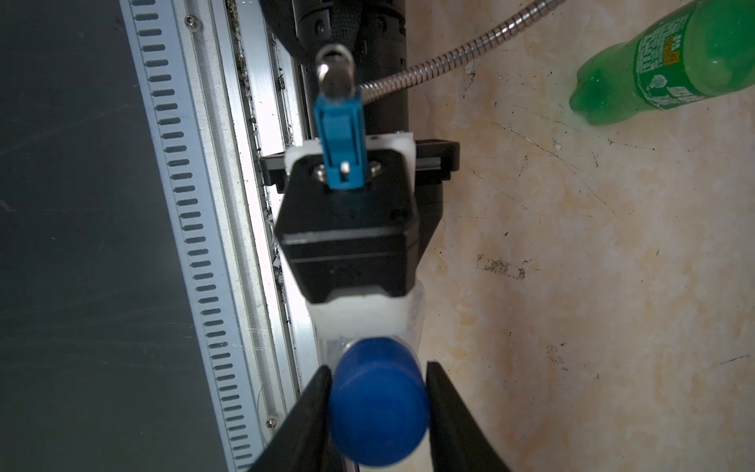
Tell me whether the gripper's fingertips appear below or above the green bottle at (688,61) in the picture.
In the picture, the gripper's fingertips are below the green bottle at (688,61).
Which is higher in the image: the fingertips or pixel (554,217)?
Pixel (554,217) is higher in the image.
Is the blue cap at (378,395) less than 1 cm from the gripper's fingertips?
No.
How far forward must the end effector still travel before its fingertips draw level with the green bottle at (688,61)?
Close to 0.135 m.
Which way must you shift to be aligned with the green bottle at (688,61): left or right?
Hmm, right.
